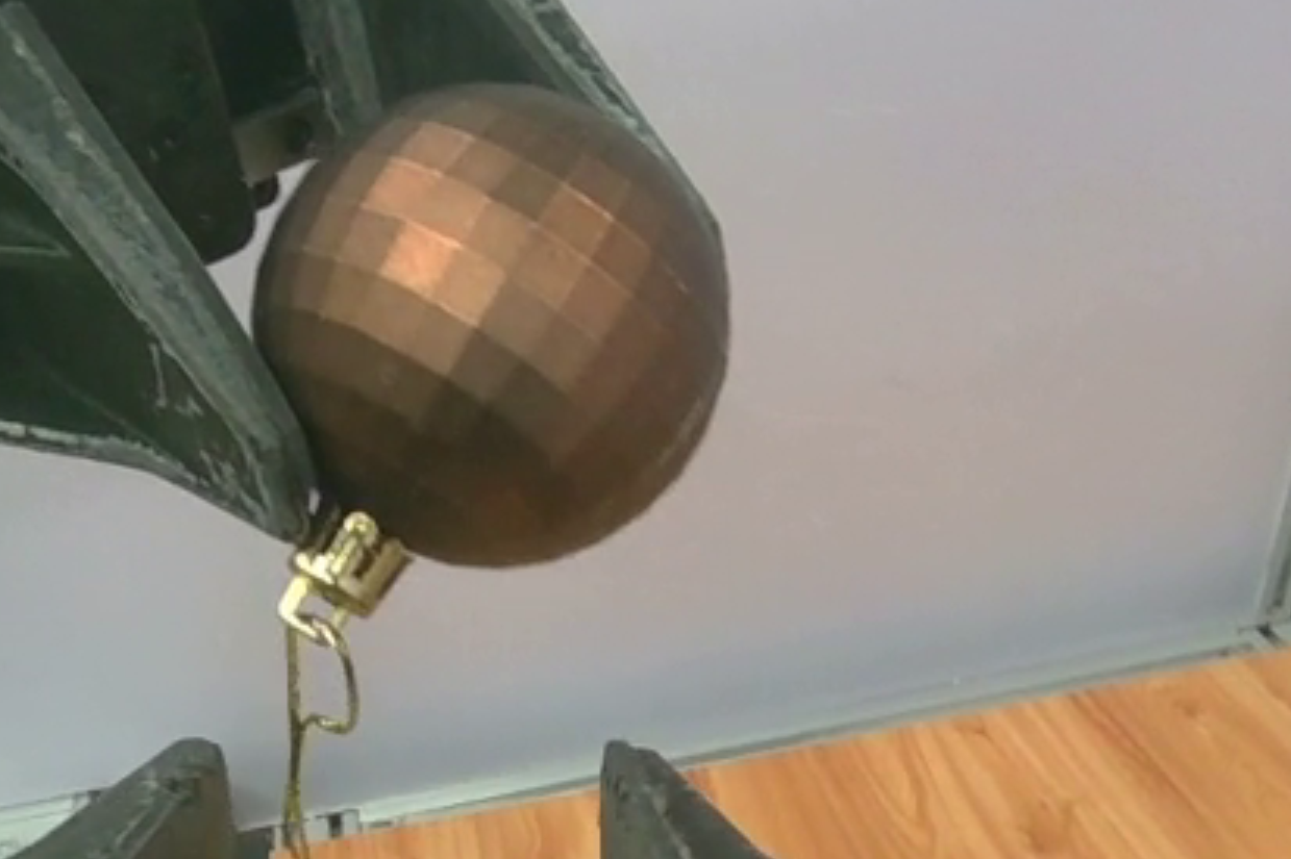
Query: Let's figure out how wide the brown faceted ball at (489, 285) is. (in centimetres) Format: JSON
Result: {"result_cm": 4.2}
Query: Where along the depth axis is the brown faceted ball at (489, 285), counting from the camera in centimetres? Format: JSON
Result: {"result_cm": 11.6}
